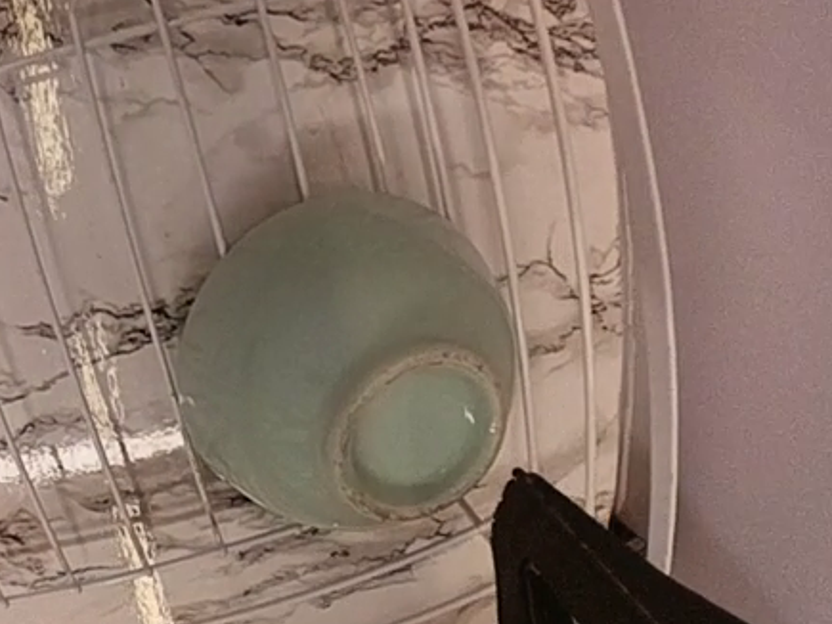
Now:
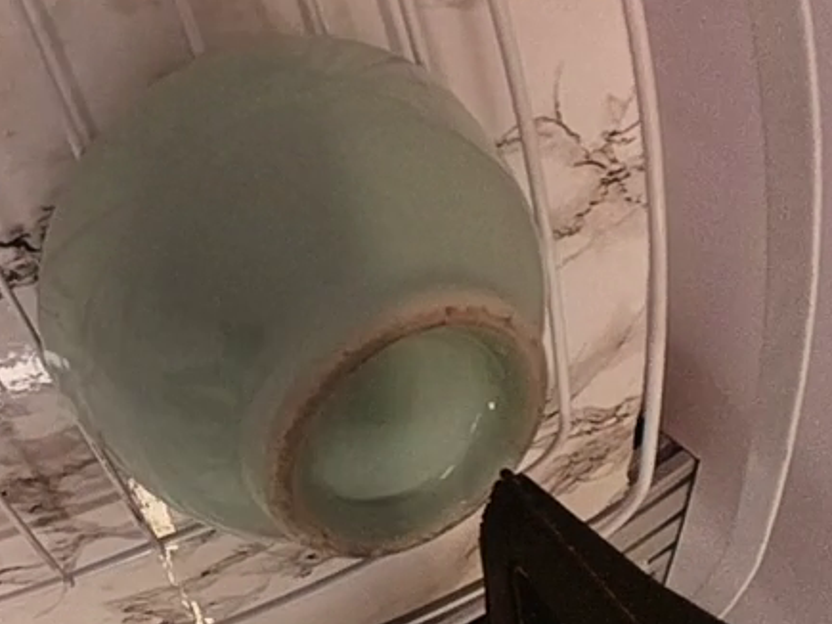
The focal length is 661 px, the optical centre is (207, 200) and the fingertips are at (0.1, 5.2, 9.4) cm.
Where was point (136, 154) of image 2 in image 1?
[263, 254]
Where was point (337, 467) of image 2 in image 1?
[376, 459]
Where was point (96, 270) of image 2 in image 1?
[234, 325]
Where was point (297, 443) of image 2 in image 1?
[353, 436]
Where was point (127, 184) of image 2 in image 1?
[255, 272]
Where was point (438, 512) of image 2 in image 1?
[435, 498]
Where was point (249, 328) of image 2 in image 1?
[329, 361]
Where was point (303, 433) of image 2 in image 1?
[356, 431]
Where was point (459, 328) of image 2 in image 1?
[450, 368]
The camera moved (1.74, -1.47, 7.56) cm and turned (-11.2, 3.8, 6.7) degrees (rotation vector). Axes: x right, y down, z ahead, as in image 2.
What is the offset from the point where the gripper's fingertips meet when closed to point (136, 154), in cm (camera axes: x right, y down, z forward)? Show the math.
In image 1: (263, 254)
Lens distortion: small
Corrected for the turn = (263, 254) rotated by (11.2, -3.8, -6.7) degrees = (217, 120)
Parallax in x = 217 - 136 = 81 px
Pixels from centre = 217 - 207 = 10 px
Depth = (focal length * move right - pixels from centre * move ahead) / parallax = (661 * 1.74 - 10 * 7.56) / 81 = (1150.14 - 75.6) / 81 = 1074.54 / 81 = 13.3 cm
Right of the camera = (x - centre x) * depth / focal length = (136 - 207) * 13.3 / 661 = -1.4 cm
Down from the camera = (y - centre y) * depth / focal length = (154 - 200) * 13.3 / 661 = -0.9 cm
Offset = (right, down, depth) - fingertips = (-1.4, -0.9, 13.3) - (0.1, 5.2, 9.4) = (-1.5, -6.1, 3.9) cm
If I closed now, would that point be between the fingertips? no
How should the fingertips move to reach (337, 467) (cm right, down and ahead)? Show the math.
In image 1: (376, 459)
Lens distortion: noticeable, but triangulation still works here
Corrected for the turn = (376, 459) rotated by (11.2, -3.8, -6.7) degrees = (342, 299)
Parallax in y = 299 - 467 = -168 px
Pixels from centre = 299 - 200 = 99 px
Depth = (focal length * move down - pixels from centre * move ahead) / parallax = (661 * (-1.47) - 99 * 7.56) / (-168) = (-971.67 - 748.44) / (-168) = -1720.11 / (-168) = 10.2 cm
Right of the camera ~ 2.2 cm
Down from the camera ~ 4.4 cm
Offset = (right, down, depth) - fingertips = (2.2, 4.4, 10.2) - (0.1, 5.2, 9.4) = (2.1, -0.8, 0.8) cm
If I closed now, would that point be between the fingertips? maybe
